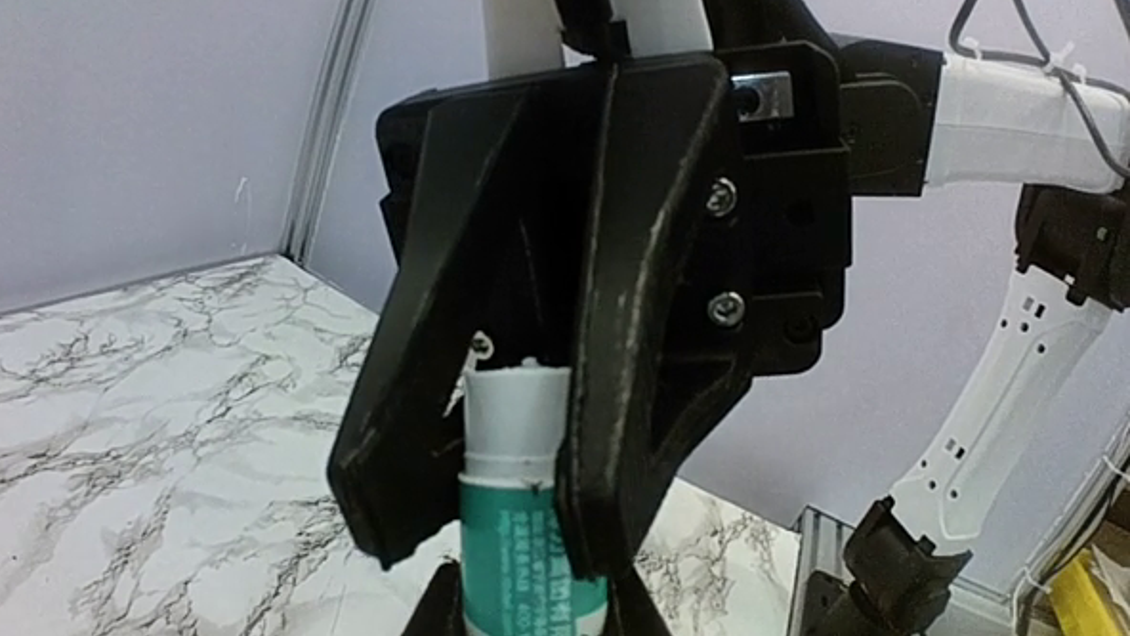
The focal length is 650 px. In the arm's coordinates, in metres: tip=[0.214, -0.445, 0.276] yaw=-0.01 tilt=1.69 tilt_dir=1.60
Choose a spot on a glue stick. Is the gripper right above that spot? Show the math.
Glue stick: at (523, 568)
Spot straight below the gripper: (537, 591)
Error right in the picture ≈ -0.009 m
Error up in the picture ≈ -0.018 m, ignoring height (the point only appears above the landing spot because of the viewpoint)
Picture right, in the arm's axes = (cos(yaw), sin(yaw)) = (cos(-0.01), sin(-0.01)) = (1.000, -0.010)
Picture up, in the arm's axes = (-sin(yaw), cos(yaw)) = (0.010, 1.000)
Move = error right × picture right + error up × picture up = -0.009 × (1.000, -0.010) + (-0.018) × (0.010, 1.000) = (-0.009, -0.018) m
Goal = tip + move = (0.214, -0.445) + (-0.009, -0.018) = (0.205, -0.463) m
Length of the move = √((-0.009)² + (-0.018)²) = 0.02012 m
Lined up (within 0.02 m)? 0.02012 ≥ 0.02, so no
